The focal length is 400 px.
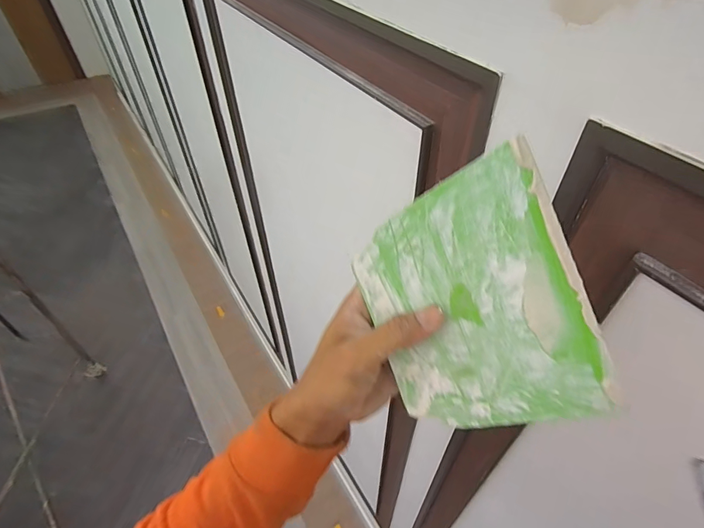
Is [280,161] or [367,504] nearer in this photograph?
[280,161]

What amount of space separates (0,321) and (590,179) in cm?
276.6

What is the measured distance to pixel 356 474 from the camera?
6.145 ft

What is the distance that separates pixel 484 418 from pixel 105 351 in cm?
264.3

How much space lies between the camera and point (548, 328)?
0.235 meters

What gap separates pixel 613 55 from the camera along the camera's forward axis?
297 mm

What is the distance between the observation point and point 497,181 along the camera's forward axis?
0.773 feet

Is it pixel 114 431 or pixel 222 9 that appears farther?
pixel 114 431

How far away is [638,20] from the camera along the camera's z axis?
0.903ft

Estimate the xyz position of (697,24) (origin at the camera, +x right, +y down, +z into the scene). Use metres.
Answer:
(0.228, -0.157, 0.251)

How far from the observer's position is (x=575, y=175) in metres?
0.364

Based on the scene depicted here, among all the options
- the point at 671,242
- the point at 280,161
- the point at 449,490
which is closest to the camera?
the point at 671,242

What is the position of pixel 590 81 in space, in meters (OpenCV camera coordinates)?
(0.197, -0.150, 0.318)

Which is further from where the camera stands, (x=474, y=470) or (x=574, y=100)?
(x=474, y=470)

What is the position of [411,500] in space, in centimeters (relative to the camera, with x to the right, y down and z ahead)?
(19.0, 74.5, 124.9)

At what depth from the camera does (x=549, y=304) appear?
0.233 metres

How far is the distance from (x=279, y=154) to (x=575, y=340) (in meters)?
1.452

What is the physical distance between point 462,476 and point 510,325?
2.450 ft

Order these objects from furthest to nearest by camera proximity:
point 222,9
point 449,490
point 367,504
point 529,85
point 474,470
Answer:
point 367,504 → point 222,9 → point 449,490 → point 474,470 → point 529,85

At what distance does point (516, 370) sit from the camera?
242 millimetres

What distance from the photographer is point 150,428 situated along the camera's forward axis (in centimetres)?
251.3

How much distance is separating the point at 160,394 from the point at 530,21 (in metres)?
2.843

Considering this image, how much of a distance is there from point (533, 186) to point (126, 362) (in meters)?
2.818
